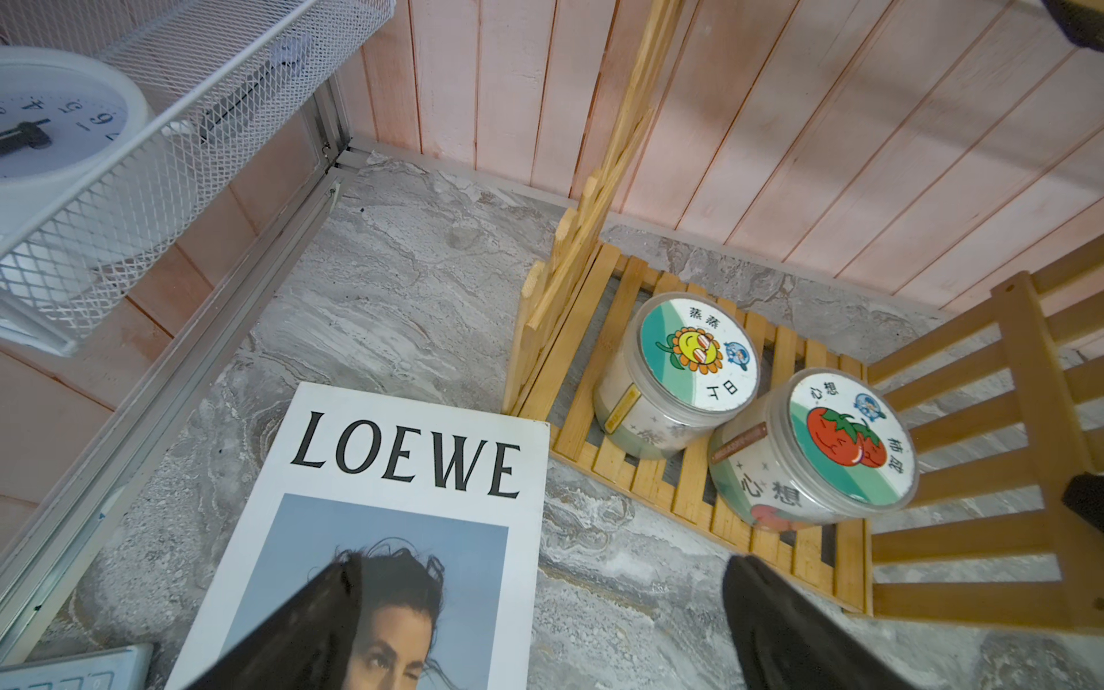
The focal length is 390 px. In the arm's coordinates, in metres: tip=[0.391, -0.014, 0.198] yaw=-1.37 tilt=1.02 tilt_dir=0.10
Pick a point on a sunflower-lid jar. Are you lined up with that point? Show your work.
Sunflower-lid jar: at (693, 353)
Where the gripper would land if it went straight down: (500, 589)
Offset right in the picture: about 0.100 m
Offset up in the picture: about 0.109 m
Picture right, in the arm's axes = (cos(yaw), sin(yaw)) = (cos(-1.37), sin(-1.37)) = (0.199, -0.980)
Picture up, in the arm's axes = (-sin(yaw), cos(yaw)) = (0.980, 0.199)
Move = offset right * picture right + offset up * picture up = 0.100 * (0.199, -0.980) + 0.109 * (0.980, 0.199) = (0.127, -0.076) m
Goal = tip + move = (0.391, -0.014) + (0.127, -0.076) = (0.518, -0.090) m
Distance to move = sqrt(0.127^2 + (-0.076)^2) = 0.148 m
Lined up (within 0.02 m)? 0.148 >= 0.02, so no
